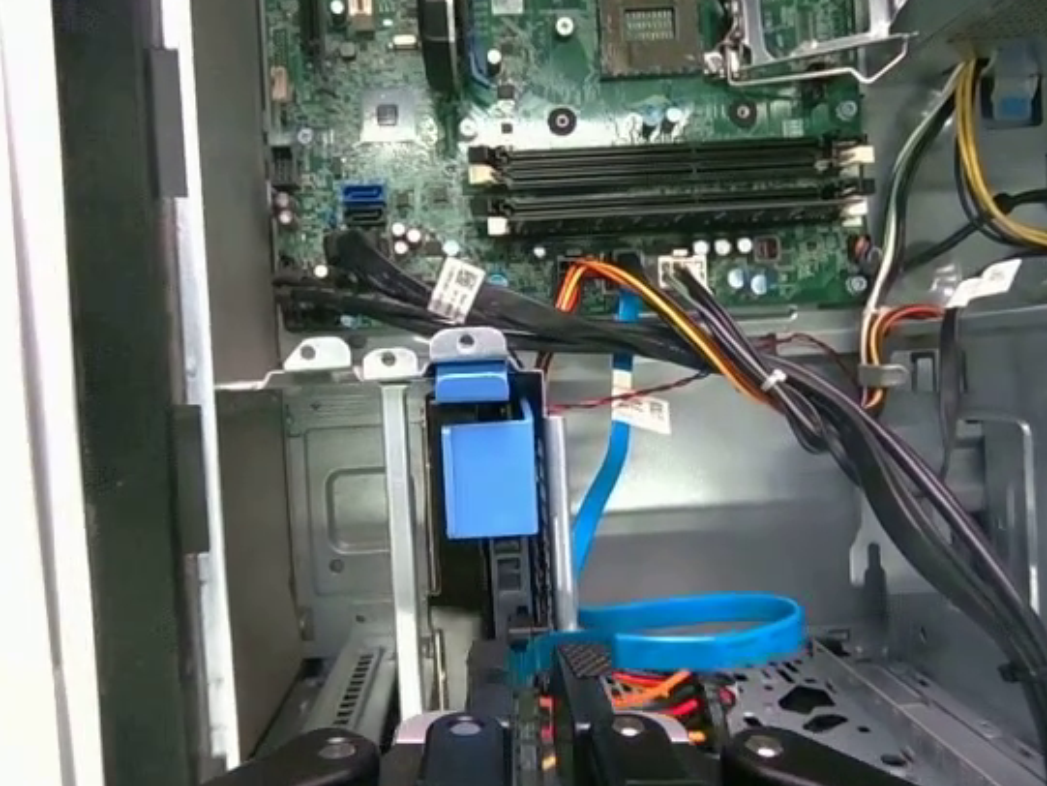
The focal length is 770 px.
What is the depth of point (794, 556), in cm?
33.7
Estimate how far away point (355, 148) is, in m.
0.32
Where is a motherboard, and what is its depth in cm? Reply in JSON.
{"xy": [508, 93], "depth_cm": 31.6}
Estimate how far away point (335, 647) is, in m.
0.33
